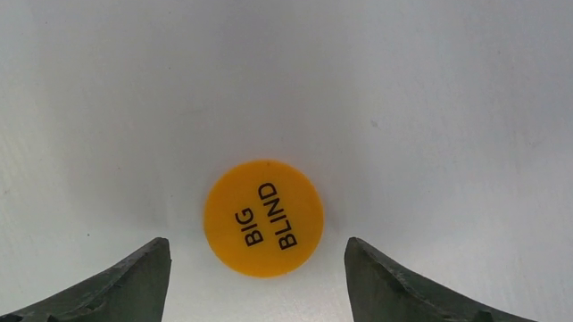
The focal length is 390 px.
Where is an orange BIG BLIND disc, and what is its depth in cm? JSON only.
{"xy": [265, 211], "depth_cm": 15.5}
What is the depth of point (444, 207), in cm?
15.7
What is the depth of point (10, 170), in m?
0.15
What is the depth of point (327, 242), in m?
0.16
